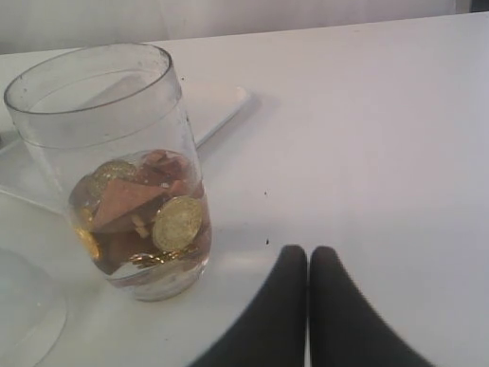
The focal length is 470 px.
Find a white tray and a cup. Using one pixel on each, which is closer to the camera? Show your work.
White tray: pixel (212, 102), depth ~ 54.8 cm
Cup: pixel (99, 113), depth ~ 22.5 cm
Compare the depths: 22.5 < 54.8
Answer: cup
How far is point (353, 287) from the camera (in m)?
0.10
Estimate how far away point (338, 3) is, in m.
0.73
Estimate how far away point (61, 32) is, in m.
0.75
